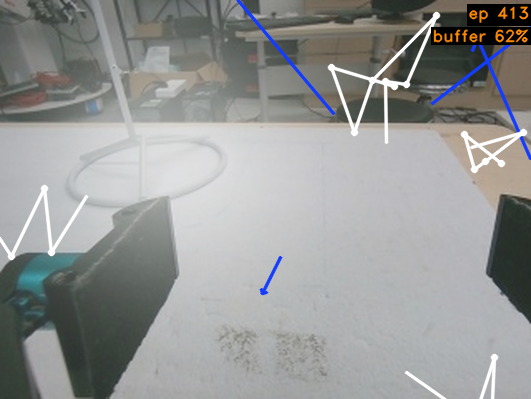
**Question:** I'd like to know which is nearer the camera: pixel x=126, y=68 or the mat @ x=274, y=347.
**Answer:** the mat @ x=274, y=347

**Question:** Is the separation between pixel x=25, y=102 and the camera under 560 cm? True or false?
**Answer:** true

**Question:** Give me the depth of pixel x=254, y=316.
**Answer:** 18.5 cm

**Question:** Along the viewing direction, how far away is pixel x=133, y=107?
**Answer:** 158.6 cm

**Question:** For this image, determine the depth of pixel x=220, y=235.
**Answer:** 24.8 cm

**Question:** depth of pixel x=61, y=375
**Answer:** 16.6 cm

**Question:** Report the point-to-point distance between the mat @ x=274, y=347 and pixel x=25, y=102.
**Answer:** 279.2 cm

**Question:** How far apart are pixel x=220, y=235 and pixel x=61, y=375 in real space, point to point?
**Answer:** 11.4 cm

